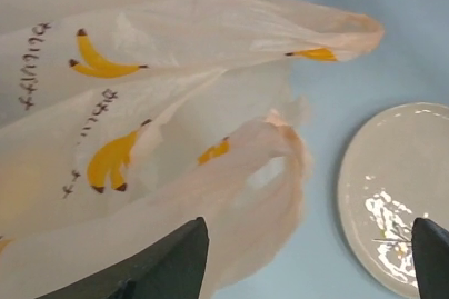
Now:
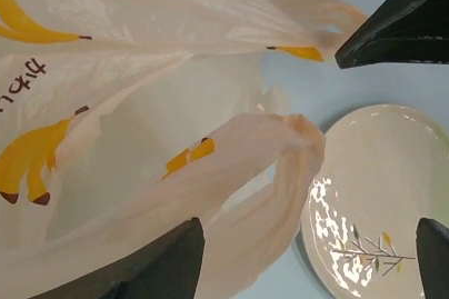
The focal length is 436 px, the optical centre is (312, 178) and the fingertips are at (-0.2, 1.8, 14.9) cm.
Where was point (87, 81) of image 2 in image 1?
[147, 101]
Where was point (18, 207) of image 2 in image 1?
[105, 195]
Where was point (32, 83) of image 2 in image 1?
[109, 107]
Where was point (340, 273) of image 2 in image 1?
[383, 260]
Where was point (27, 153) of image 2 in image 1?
[109, 157]
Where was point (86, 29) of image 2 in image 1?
[143, 60]
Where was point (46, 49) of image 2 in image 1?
[116, 81]
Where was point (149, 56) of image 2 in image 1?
[192, 75]
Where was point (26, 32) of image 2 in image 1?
[102, 69]
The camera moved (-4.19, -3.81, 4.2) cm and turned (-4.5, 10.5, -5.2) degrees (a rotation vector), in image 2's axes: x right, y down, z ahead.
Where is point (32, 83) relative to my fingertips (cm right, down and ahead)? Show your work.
Same point in image 1: (109, 107)
Lens distortion: small
Without the rotation = (109, 107) rotated by (4.5, -10.5, 5.2) degrees = (7, 36)
Disparity in y = 36 - 83 = -47 px
Pixels from centre = 36 - 178 = -142 px
Depth = (focal length · move down - pixels from centre · move ahead) / disparity = (436 · (-3.81) - (-142) · 4.2) / (-47) = (-1661.16 - (-596.4)) / (-47) = -1064.76 / (-47) = 22.7 cm
Right of the camera ≈ -14.8 cm
Down from the camera ≈ -4.9 cm
Offset = (right, down, depth) - fingertips = (-14.8, -4.9, 22.7) - (-0.2, 1.8, 14.9) = (-14.6, -6.7, 7.8) cm
If I closed now, would that point be between the fingertips? no
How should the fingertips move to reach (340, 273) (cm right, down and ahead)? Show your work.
Same point in image 1: (383, 260)
Lens distortion: small
Without the rotation = (383, 260) rotated by (4.5, -10.5, 5.2) degrees = (296, 227)
Disparity in y = 227 - 273 = -46 px
Pixels from centre = 227 - 178 = 49 px
Depth = (focal length · move down - pixels from centre · move ahead) / disparity = (436 · (-3.81) - 49 · 4.2) / (-46) = (-1661.16 - 205.8) / (-46) = -1866.96 / (-46) = 40.6 cm
Right of the camera = (x - centre x) · depth / focal length = (340 - 312) · 40.6 / 436 = 2.6 cm
Down from the camera = (y - centre y) · depth / focal length = (273 - 178) · 40.6 / 436 = 8.8 cm
Offset = (right, down, depth) - fingertips = (2.6, 8.8, 40.6) - (-0.2, 1.8, 14.9) = (2.8, 7.0, 25.7) cm
If I closed now, would that point be between the fingertips? no
